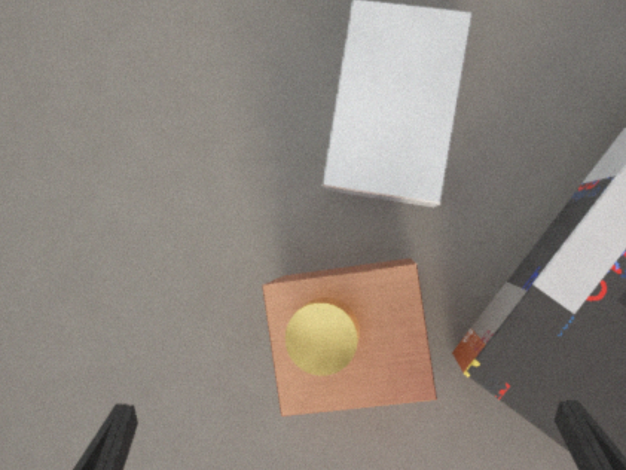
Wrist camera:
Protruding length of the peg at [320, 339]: 20 millimeters
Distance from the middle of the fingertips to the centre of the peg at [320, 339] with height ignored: 15 millimeters
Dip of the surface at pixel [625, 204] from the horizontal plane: 0°
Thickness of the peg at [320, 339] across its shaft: 29 millimeters
